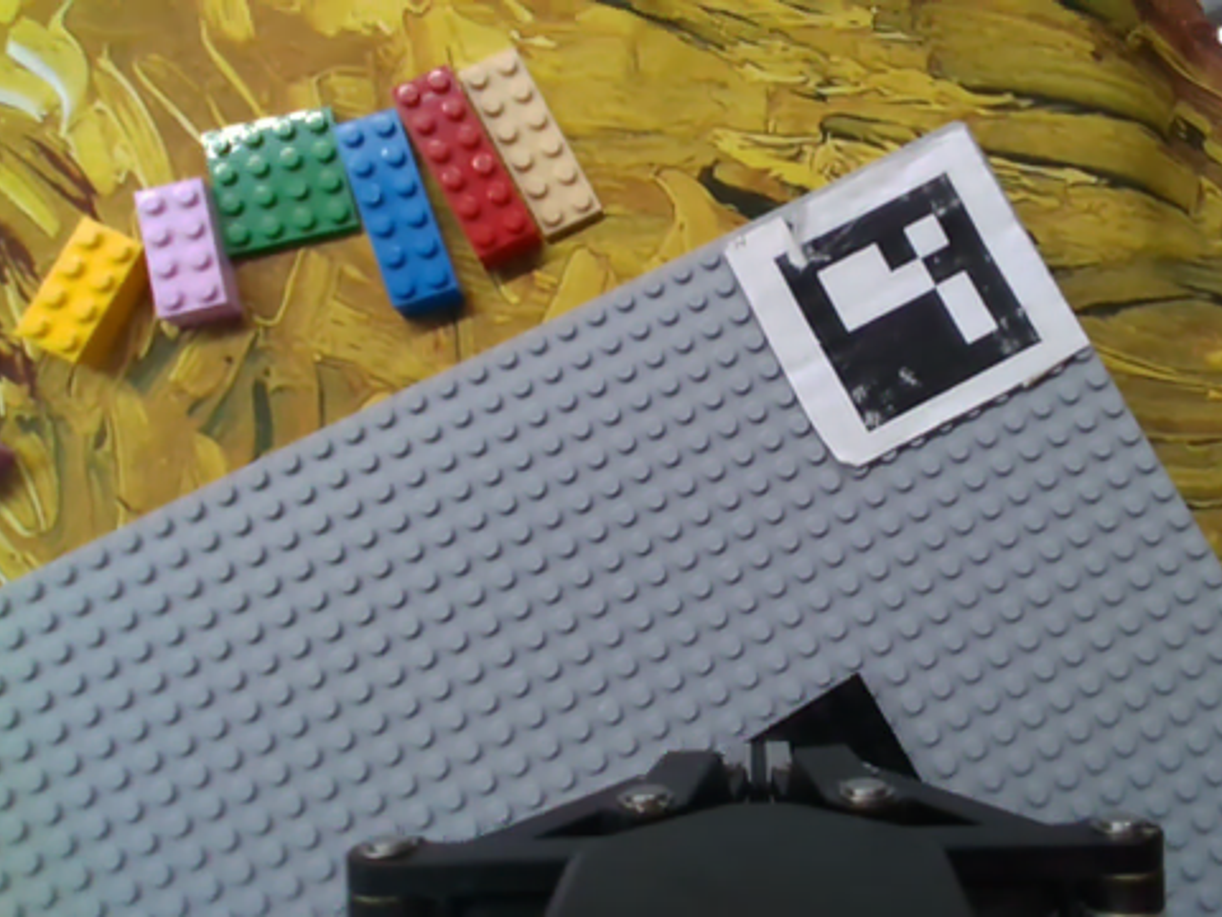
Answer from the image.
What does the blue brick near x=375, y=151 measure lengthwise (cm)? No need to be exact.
5
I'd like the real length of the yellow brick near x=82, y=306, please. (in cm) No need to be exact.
3
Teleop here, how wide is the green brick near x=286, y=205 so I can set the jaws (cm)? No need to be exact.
3
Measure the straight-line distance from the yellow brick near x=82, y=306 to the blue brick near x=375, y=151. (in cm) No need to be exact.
7
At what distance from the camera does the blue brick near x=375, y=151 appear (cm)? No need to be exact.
28
